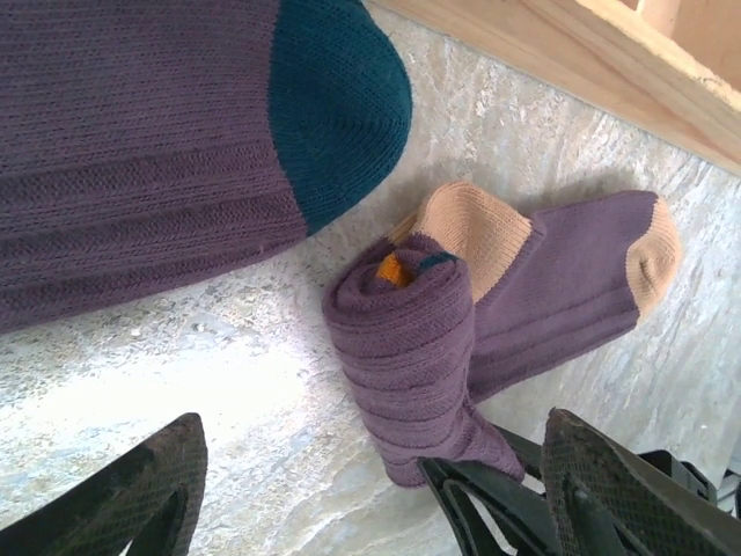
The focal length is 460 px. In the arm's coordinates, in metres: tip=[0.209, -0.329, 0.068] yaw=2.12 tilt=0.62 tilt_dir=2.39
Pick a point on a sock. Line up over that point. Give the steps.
Sock: pixel (186, 138)
Spot straight below the gripper: (265, 335)
Gap right in the picture: about -0.018 m
Gap up in the picture: about 0.060 m
Picture right, in the arm's axes = (cos(yaw), sin(yaw)) = (cos(2.12), sin(2.12)) = (-0.522, 0.853)
Picture up, in the arm's axes = (-sin(yaw), cos(yaw)) = (-0.853, -0.522)
Move = gap right * picture right + gap up * picture up = -0.018 * (-0.522, 0.853) + 0.060 * (-0.853, -0.522) = (-0.042, -0.047) m
Goal = tip + move = (0.209, -0.329) + (-0.042, -0.047) = (0.167, -0.376) m
Distance to move = sqrt((-0.042)^2 + (-0.047)^2) = 0.063 m
Lined up before the move (within 0.02 m)? 0.063 >= 0.02, so no
